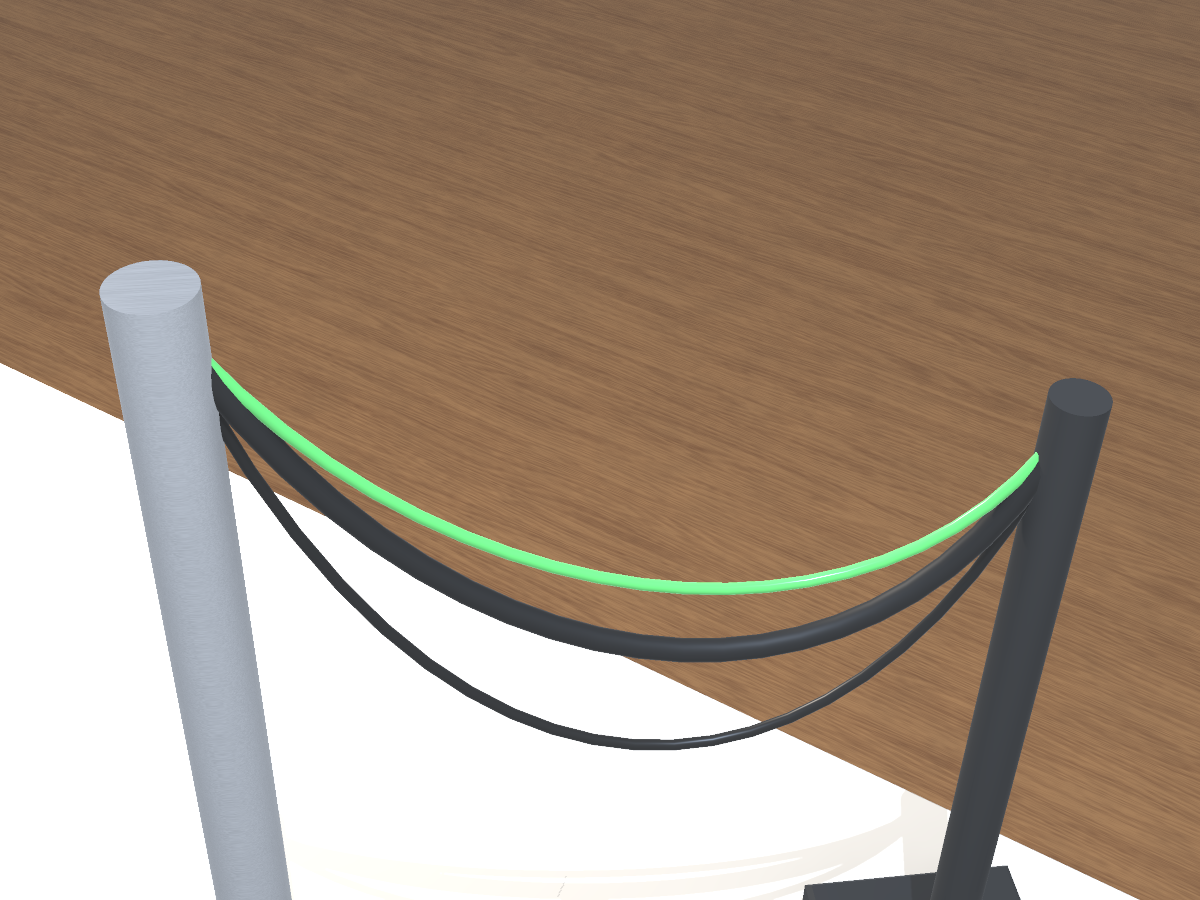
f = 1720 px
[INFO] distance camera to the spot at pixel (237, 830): 0.51 meters
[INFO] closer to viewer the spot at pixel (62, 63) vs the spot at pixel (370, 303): the spot at pixel (370, 303)
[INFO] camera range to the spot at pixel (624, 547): 2.11 meters
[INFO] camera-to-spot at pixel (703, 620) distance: 2.01 meters
